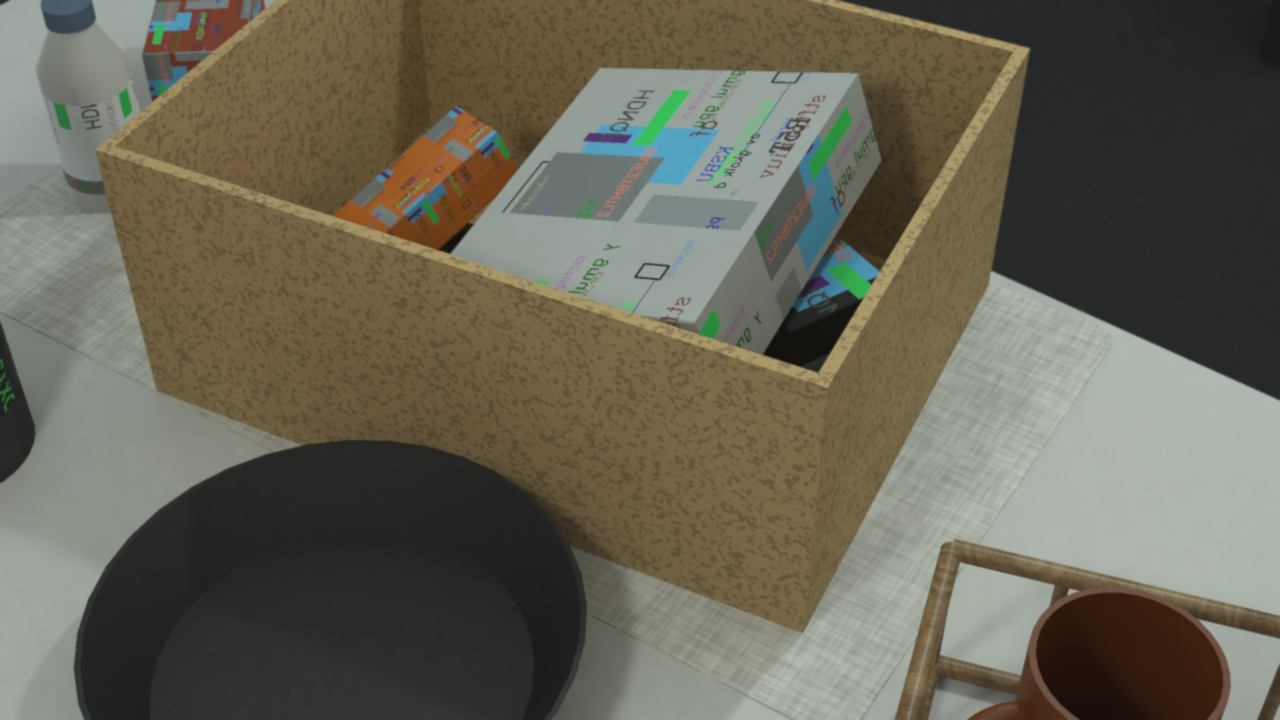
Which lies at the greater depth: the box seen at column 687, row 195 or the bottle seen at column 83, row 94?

The bottle

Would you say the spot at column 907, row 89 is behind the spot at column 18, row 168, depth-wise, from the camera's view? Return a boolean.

False

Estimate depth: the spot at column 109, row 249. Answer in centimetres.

111.0 cm

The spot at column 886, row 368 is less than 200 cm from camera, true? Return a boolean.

True

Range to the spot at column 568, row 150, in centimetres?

98.7 cm

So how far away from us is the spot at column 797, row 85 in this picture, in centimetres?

96.4 cm

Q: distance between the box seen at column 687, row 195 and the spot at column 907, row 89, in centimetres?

17.4 cm

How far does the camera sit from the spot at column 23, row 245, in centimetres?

111.3 cm

